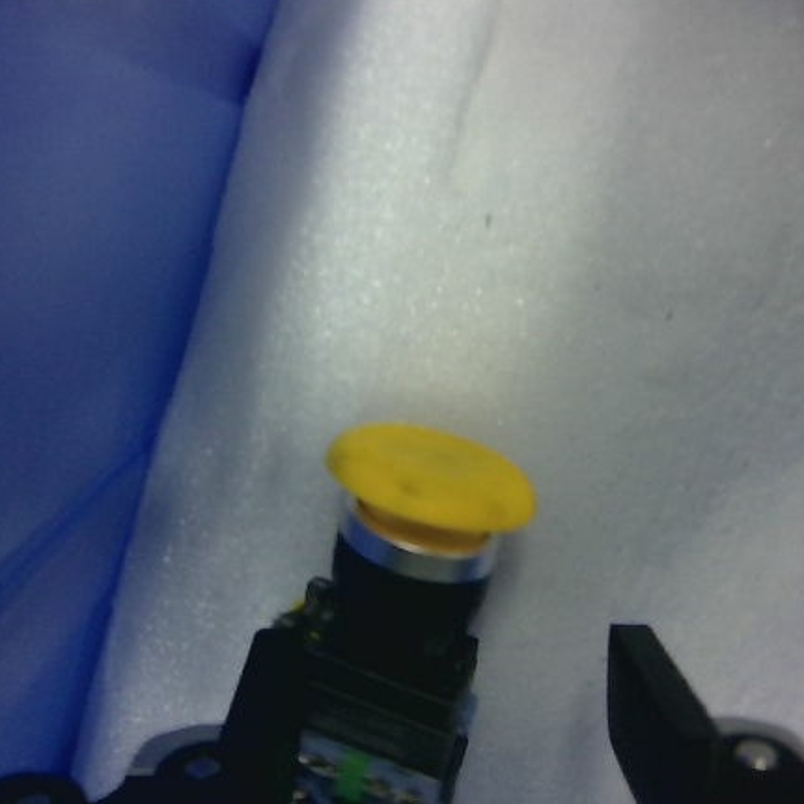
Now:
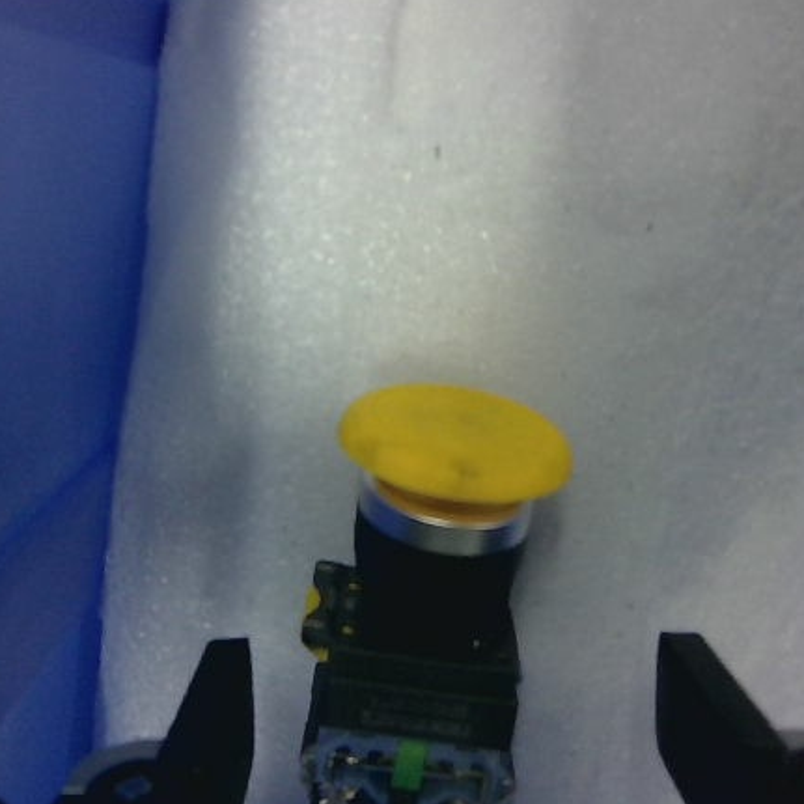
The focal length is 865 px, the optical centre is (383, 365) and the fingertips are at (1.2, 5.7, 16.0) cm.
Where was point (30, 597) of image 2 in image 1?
[67, 580]
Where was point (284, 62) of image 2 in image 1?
[361, 119]
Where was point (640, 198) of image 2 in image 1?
[665, 288]
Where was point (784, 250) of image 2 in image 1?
[786, 352]
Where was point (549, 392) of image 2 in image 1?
[558, 453]
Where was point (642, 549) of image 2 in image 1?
[621, 607]
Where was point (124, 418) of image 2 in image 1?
[164, 424]
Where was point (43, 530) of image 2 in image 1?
[88, 520]
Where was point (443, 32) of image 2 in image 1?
[508, 113]
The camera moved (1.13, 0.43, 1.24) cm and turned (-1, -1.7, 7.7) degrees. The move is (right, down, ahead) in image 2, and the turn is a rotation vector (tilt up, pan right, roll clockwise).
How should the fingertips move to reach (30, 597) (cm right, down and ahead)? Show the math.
Match in image 1: (67, 580)
Lens distortion: small
With the camera's turn undone = (67, 580) rotated by (1, 1.7, -7.7) degrees = (127, 600)
Shift in x = 127 - 30 = 97 px
Pixels from centre = 127 - 383 = -256 px
Depth = (focal length * move right - pixels from centre * move ahead) / shift = (865 * 1.13 - (-256) * 1.24) / 97 = (977.45 - (-317.44)) / 97 = 1294.89 / 97 = 13.3 cm
Right of the camera = (x - centre x) * depth / focal length = (30 - 383) * 13.3 / 865 = -5.4 cm
Down from the camera = (y - centre y) * depth / focal length = (597 - 365) * 13.3 / 865 = 3.6 cm
Offset = (right, down, depth) - fingertips = (-5.4, 3.6, 13.3) - (1.2, 5.7, 16.0) = (-6.6, -2.1, -2.7) cm
Is that point where the fingertips would close? no
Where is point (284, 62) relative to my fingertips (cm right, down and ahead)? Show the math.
Match in image 1: (361, 119)
Lens distortion: small
With the camera's turn undone = (361, 119) rotated by (1, 1.7, -7.7) degrees = (353, 106)
Shift in x = 353 - 284 = 69 px
Pixels from centre = 353 - 383 = -30 px
Depth = (focal length * move right - pixels from centre * move ahead) / shift = (865 * 1.13 - (-30) * 1.24) / 69 = (977.45 - (-37.2)) / 69 = 1014.65 / 69 = 14.7 cm
Right of the camera = (x - centre x) * depth / focal length = (284 - 383) * 14.7 / 865 = -1.7 cm
Down from the camera = (y - centre y) * depth / focal length = (62 - 365) * 14.7 / 865 = -5.1 cm
Offset = (right, down, depth) - fingertips = (-1.7, -5.1, 14.7) - (1.2, 5.7, 16.0) = (-2.9, -10.8, -1.3) cm
Is that point where the fingertips would close? no
